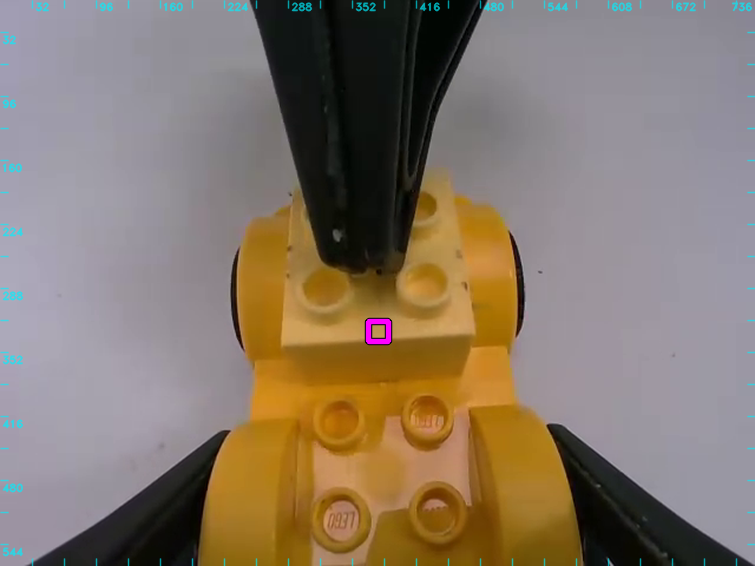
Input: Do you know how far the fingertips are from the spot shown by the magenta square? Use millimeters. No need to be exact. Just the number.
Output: 33
